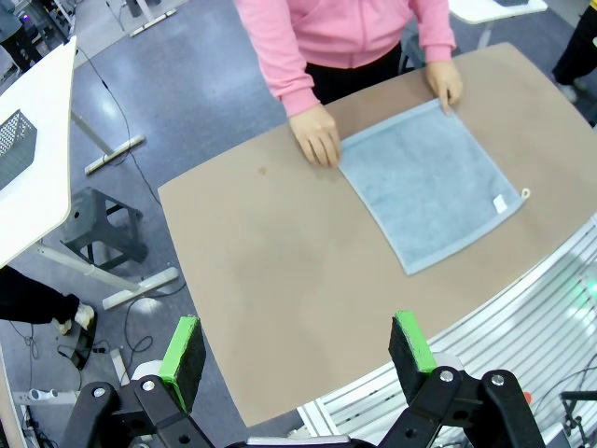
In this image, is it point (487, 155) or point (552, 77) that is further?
point (552, 77)

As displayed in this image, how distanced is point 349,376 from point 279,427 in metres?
1.020

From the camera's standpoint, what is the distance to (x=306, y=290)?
668 millimetres

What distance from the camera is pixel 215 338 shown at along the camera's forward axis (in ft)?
2.154

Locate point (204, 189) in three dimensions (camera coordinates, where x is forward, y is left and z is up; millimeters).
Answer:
(788, 222, 97)

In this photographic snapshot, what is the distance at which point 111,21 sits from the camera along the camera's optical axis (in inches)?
116.12

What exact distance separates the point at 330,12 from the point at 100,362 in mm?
1946

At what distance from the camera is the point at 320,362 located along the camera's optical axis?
613 mm

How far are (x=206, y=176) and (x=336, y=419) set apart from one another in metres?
0.652

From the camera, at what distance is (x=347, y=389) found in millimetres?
710

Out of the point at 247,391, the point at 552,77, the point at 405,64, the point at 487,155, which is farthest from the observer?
the point at 552,77

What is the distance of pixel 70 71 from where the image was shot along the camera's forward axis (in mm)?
1146

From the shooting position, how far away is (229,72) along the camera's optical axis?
2194 mm

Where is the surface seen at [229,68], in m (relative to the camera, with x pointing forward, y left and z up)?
(2.213, 0.484, 1.161)

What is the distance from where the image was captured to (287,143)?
0.803 meters

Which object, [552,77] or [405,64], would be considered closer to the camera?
[405,64]

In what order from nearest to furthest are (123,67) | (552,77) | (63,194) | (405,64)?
1. (63,194)
2. (405,64)
3. (552,77)
4. (123,67)

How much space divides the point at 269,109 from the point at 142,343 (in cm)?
155.0

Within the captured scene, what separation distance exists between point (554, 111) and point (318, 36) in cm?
71.3

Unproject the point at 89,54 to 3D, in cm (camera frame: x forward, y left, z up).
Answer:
(274.4, 219.3, 185.0)

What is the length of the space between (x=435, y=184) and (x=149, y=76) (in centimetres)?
249.2

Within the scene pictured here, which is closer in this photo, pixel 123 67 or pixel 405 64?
pixel 405 64

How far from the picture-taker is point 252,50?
2.254 m
